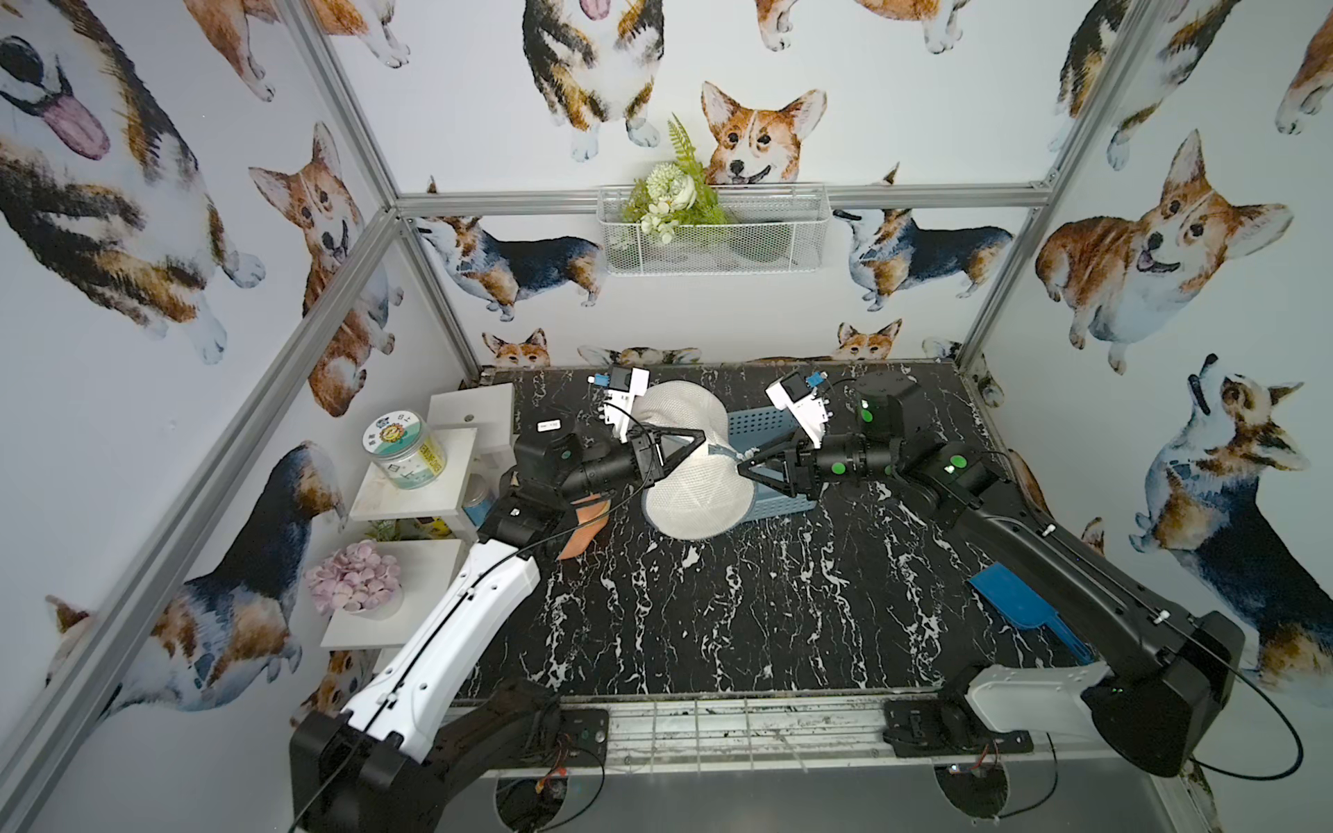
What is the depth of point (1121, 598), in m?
0.43
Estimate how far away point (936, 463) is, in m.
0.53
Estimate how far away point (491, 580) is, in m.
0.49
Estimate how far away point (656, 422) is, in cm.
64.8
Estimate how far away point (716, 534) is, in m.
0.75
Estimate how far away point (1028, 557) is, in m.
0.47
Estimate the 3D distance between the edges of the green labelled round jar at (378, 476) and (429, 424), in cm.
9.9
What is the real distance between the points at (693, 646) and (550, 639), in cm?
23.4
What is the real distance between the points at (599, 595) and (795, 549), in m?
0.35
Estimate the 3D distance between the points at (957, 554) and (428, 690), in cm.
85.4
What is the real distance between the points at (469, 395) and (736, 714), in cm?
72.2
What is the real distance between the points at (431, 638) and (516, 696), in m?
0.26
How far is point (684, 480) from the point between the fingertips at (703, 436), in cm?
6.5
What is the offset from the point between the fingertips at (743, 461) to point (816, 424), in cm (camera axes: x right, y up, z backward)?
8.3, 5.0, 5.4
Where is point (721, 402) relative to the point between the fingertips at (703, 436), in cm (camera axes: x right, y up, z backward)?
2.6, 4.4, -10.7
